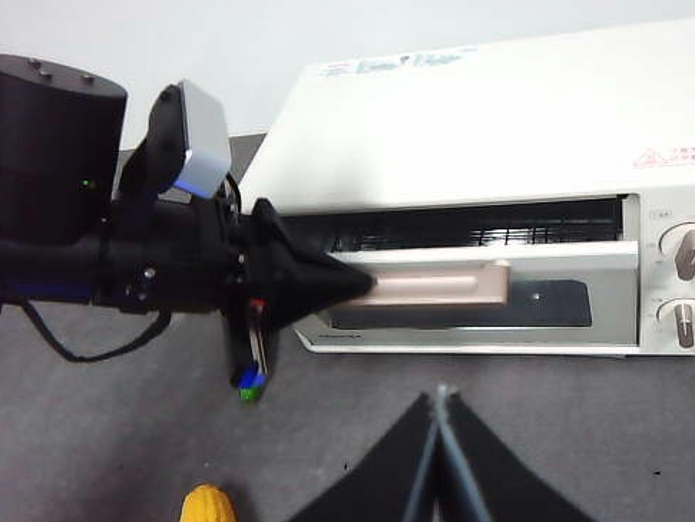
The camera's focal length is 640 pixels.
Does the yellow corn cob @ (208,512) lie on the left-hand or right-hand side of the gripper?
Left, as far as I can tell.

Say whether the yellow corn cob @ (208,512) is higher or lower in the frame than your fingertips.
The yellow corn cob @ (208,512) is lower in the frame.

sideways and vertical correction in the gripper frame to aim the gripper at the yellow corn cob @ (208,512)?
Shift 0.180 m to the left and 0.273 m down.

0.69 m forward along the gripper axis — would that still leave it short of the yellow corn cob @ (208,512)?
No

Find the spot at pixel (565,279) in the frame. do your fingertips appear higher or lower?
In the frame, the fingertips appear lower than the spot at pixel (565,279).

